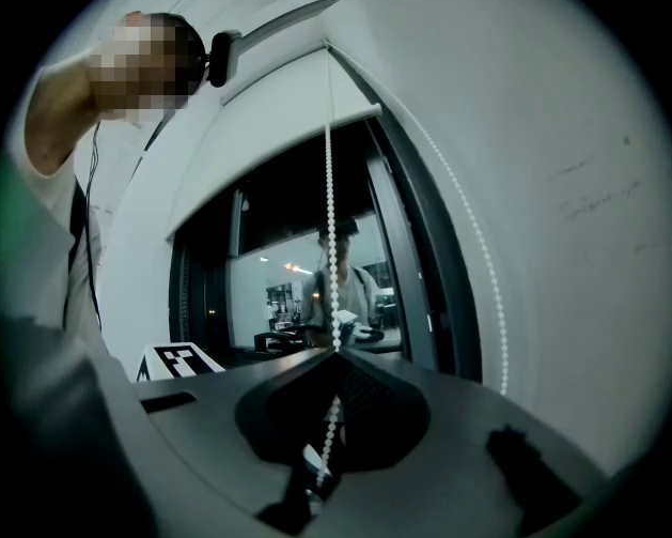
Operator: Tell me the distance between pixel column 440, row 266 and pixel column 466, row 365. [mm] Number only.
Robot: 128
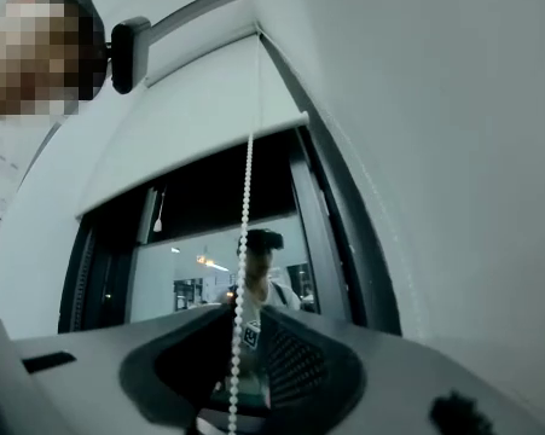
Operator: Tell me the distance between pixel column 306, row 227 and pixel column 253, row 68. [mm] Number only.
Robot: 539
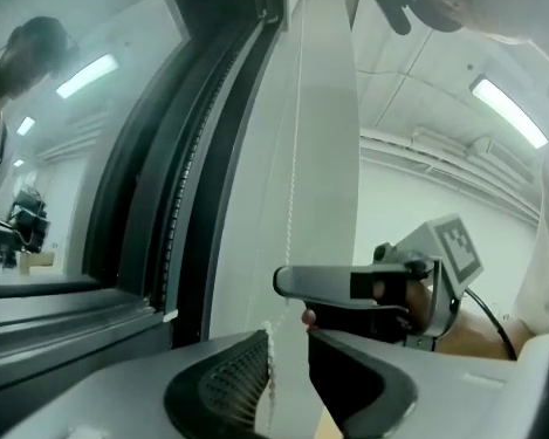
Operator: Tell me the distance between pixel column 142, row 137 and pixel column 417, row 193. [mm] Number only.
Robot: 2636
